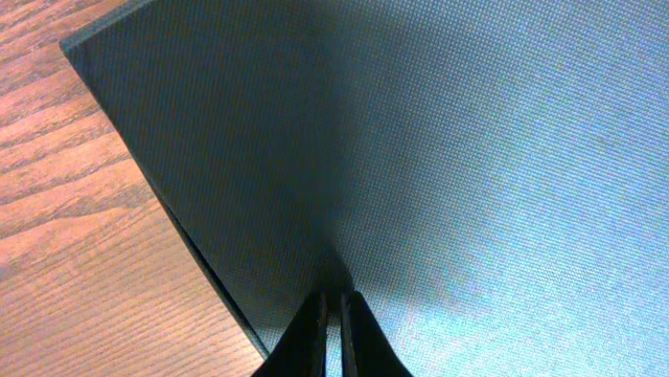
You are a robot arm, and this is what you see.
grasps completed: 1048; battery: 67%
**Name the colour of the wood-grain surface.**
The wood-grain surface is reddish brown.

**Assess if the spot at pixel x=506, y=246 is at a larger distance from the camera than the spot at pixel x=44, y=142. (Y/N)**
N

**Find the distance between the point near x=335, y=298 and the camera. In mm, please.**
96 mm

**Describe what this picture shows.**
A close-up shows a flat, dark, finely textured object lying on a wood-grain surface, with the dark tips of the gripper at the bottom edge.

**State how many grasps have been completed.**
1048 grasps have been completed.

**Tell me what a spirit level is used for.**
A spirit level is used to check whether a surface is perfectly horizontal or vertical.

